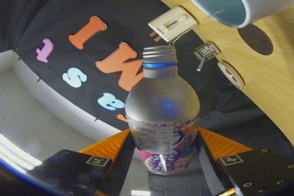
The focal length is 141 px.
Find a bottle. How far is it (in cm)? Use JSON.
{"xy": [162, 123], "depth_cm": 9.4}
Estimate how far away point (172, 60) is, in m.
0.10
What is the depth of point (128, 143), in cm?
11.7
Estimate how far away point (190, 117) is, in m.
0.10
